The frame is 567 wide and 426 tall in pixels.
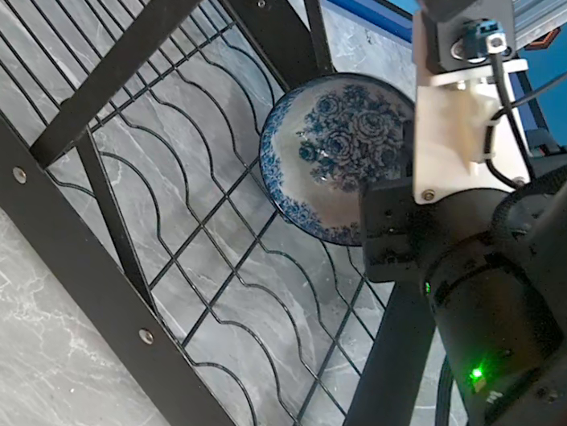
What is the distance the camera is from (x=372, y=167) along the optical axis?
1.325 feet

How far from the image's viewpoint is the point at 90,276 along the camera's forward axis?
25.8cm

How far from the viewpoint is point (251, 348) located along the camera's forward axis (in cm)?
38.2

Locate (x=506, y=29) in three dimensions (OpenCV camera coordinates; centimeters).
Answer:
(9.3, -7.6, 26.4)

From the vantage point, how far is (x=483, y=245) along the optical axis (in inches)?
10.63

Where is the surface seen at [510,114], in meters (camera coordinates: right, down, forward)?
(0.099, -0.042, 0.277)

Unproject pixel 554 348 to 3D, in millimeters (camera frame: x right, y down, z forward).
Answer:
(95, 46, 227)

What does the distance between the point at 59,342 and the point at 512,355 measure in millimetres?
214

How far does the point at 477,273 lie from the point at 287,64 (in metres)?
0.260

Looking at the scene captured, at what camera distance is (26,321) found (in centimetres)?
27.0

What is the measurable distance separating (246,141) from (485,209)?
0.712 feet

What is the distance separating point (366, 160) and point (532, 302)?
0.584ft

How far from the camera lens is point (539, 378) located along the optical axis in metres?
0.223

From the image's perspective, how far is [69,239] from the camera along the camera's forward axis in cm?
24.9

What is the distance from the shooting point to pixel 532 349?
0.230 m

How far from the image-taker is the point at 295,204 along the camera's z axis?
0.415m

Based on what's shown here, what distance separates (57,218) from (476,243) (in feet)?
0.639
